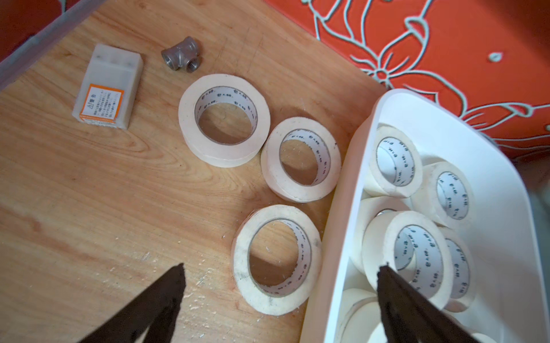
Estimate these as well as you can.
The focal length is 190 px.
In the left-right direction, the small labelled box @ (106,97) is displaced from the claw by 204 millimetres left.
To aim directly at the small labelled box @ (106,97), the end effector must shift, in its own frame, up.
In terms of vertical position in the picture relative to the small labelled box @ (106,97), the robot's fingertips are further down.
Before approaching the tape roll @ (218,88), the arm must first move 80 millimetres left and 58 millimetres up.
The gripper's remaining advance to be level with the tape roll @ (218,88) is 217 millimetres.
